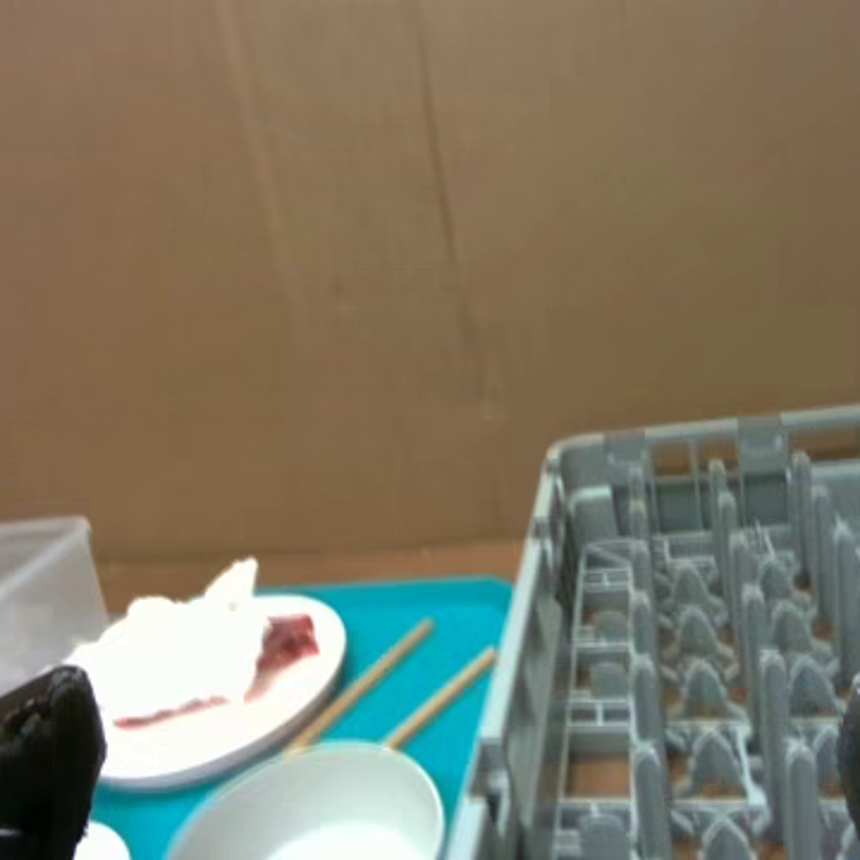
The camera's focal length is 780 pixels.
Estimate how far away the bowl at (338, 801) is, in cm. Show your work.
Actual size ≈ 10.7 cm
Opposite edges: (209, 801), (438, 801)
Apparent size = 438 - 209 = 229 px
Distance = focal length × actual size / apparent size = 780 × 10.7 / 229 = 36.4 cm
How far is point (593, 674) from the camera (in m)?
0.42
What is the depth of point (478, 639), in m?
0.53
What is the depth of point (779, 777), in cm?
33.1
